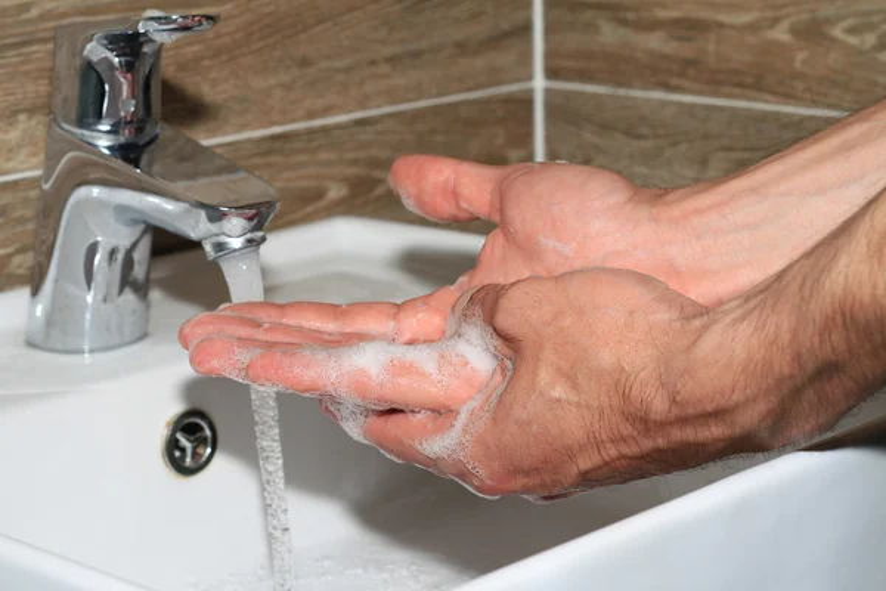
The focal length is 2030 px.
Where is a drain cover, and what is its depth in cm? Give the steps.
Pixel: (191, 442)
Opposite edges: (182, 475), (198, 411)
Size in pixels = √((198 - 182)² + (475 - 411)²) = 66 px
True size ≈ 2.9 cm
Distance from the camera = focal length × true size / size in pixels = 2030 × 2.9 / 66 = 89.2 cm
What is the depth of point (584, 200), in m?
0.885
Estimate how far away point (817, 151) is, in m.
0.847
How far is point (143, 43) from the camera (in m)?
0.854
